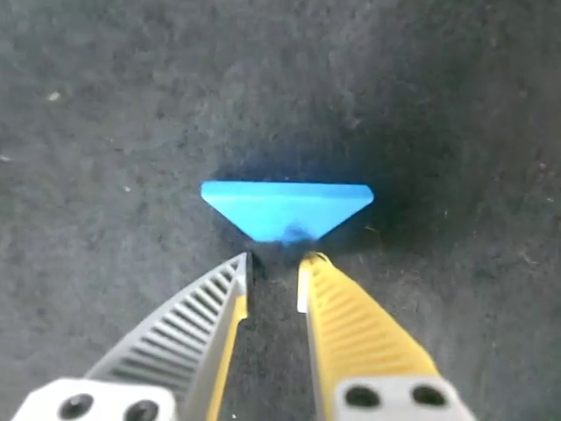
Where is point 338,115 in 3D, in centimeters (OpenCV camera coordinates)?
(1.8, -2.5, 10.9)

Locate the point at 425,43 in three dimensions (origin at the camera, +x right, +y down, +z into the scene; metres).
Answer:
(0.039, -0.041, 0.101)

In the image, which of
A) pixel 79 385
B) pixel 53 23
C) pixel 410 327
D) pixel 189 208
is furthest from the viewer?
pixel 410 327

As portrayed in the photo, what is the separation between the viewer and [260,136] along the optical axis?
0.111m

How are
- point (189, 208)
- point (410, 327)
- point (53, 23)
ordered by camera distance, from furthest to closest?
point (410, 327), point (189, 208), point (53, 23)

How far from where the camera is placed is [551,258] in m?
0.133

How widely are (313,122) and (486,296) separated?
0.089 m

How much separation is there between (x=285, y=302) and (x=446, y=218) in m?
0.059

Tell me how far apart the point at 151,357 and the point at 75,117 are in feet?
0.217

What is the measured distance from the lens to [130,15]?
0.097 meters

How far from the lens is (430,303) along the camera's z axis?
140 mm

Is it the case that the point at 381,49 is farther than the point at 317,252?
No

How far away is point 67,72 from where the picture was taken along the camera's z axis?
10.2 centimetres

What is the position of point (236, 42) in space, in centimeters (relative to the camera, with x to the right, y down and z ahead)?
(-0.9, -4.1, 10.0)

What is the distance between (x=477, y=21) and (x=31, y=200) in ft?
0.430

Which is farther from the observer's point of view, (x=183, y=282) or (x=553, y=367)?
(x=553, y=367)

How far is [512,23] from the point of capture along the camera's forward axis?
0.327 feet

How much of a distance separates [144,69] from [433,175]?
8.6 centimetres

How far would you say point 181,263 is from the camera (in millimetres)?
130

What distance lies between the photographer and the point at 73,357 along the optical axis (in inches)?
5.83

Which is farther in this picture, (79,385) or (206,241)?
(206,241)

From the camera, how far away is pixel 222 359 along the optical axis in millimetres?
99

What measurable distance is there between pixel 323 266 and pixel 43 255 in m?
0.089
